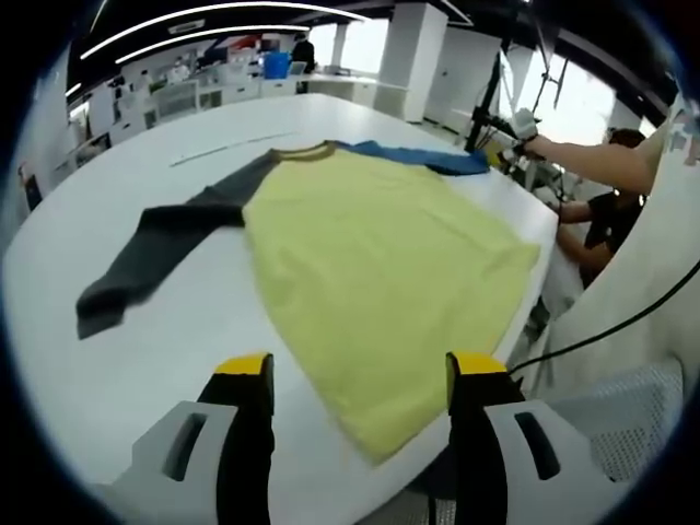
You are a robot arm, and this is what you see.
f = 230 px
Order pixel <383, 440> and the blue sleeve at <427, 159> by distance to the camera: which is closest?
pixel <383, 440>
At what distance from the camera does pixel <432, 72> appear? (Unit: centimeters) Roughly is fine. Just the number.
324
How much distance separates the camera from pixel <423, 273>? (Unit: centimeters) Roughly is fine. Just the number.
23
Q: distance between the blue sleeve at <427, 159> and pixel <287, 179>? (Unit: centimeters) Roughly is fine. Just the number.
31
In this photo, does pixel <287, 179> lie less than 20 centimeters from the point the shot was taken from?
no
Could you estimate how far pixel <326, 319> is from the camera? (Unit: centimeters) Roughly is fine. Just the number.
18
